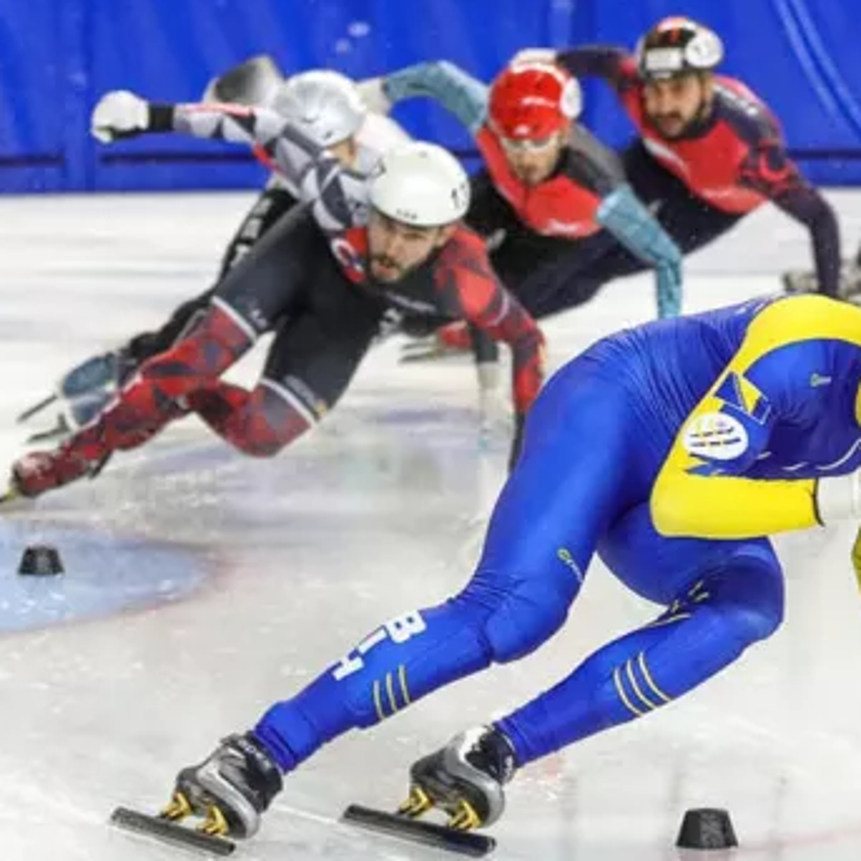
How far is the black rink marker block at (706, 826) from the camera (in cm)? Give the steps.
Endpoints: (676, 839), (737, 839)
Real span ≈ 8.6 cm
Apparent span = 737 - 676 = 61 px
Focal length ≈ 5570 px
Distance = focal length * real span / apparent span = 5570 * 8.6 / 61 = 785.3 cm
